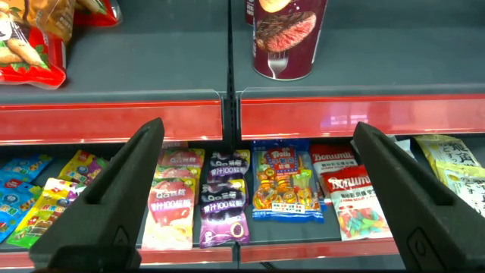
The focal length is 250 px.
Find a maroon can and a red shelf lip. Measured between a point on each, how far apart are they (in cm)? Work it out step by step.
Maroon can: at (289, 19), depth ≈ 20.3 cm
Red shelf lip: at (276, 117), depth ≈ 23.0 cm
Gap across the image ≈ 7.9 cm
Depth gap = 23.0 − 20.3 = 2.7 cm
Distance = √(gap across the image² + depth gap²) = √(7.9² + 2.7²) = 8.3 cm
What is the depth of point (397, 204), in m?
0.090
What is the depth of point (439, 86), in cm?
23.6
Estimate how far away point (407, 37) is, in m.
0.316
